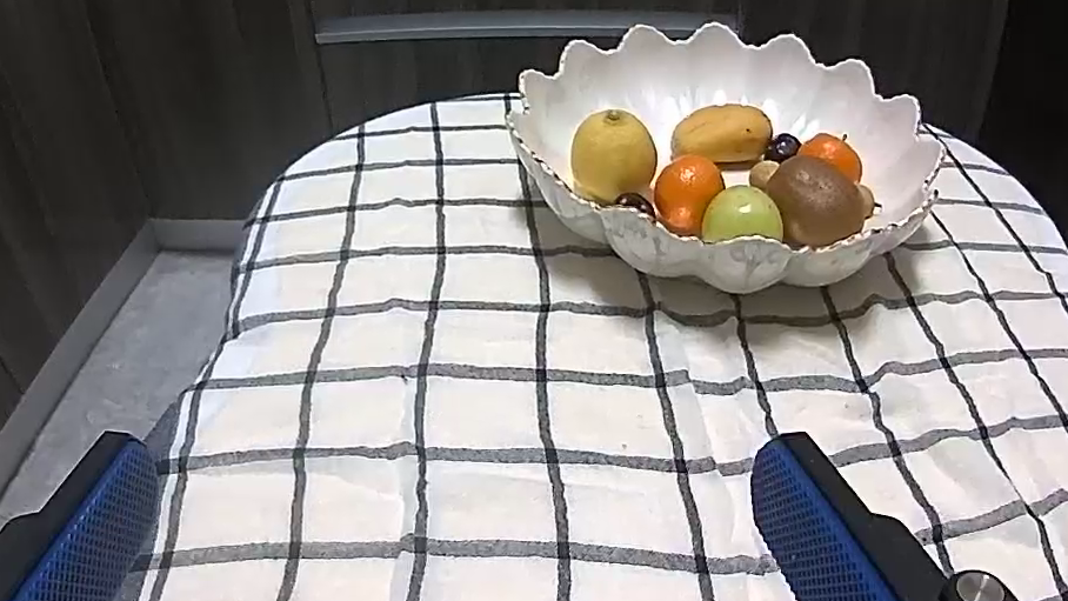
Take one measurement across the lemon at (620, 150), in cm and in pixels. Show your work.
Physical size ~ 5.3 cm
Endpoints: (572, 168), (652, 139)
Size in pixels = sqrt((652 - 572)**2 + (168 - 139)**2) = 85 px
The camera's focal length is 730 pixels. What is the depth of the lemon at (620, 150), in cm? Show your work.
Depth = focal length * physical size / size in pixels = 730 * 5.3 / 85 = 45.5 cm
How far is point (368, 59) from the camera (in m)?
1.011
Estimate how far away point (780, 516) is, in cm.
9.4
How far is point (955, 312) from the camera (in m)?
0.358
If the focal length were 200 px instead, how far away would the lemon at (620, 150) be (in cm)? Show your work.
Depth = focal length * physical size / size in pixels = 200 * 5.3 / 85 = 12.5 cm
